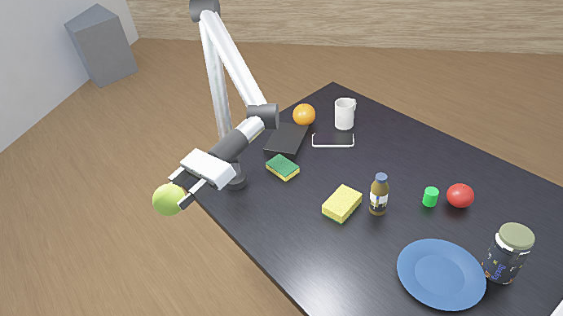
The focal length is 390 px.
### Range to the cylinder at (430, 196)? Roughly is fine. Don't use digits.
One hundred ten centimetres.

### 200 centimetres — is the phone at (333, 139) closer than that to the camera? Yes or no?
Yes.

### What is the distance between the camera and the sponge at (282, 167)? Roughly is fine. Don't use digits.
One hundred twenty-six centimetres.

